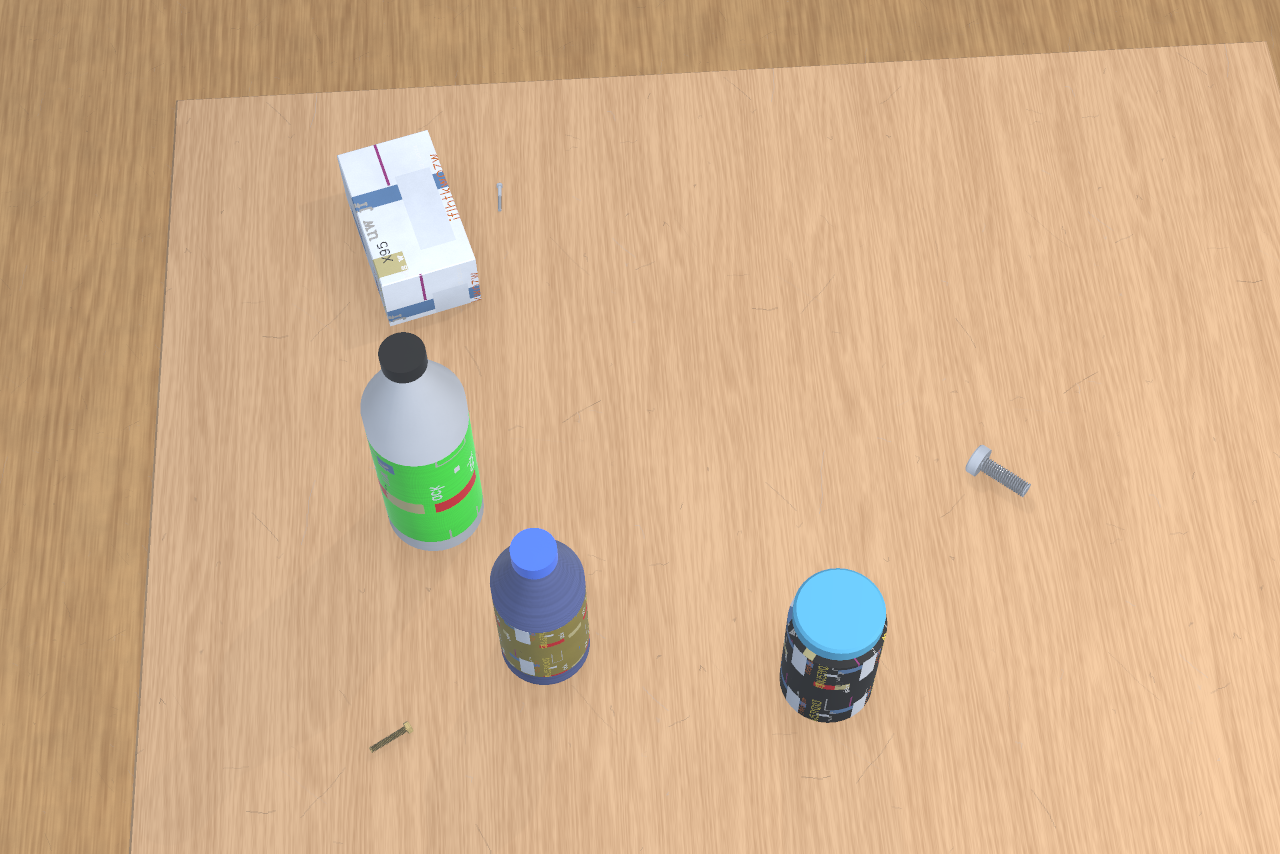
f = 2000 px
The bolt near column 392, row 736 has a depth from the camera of 4.5 ft.
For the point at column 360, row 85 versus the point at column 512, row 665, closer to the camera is the point at column 512, row 665.
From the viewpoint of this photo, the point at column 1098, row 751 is 4.4 ft away.
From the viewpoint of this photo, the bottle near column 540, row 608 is 4.2 ft away.
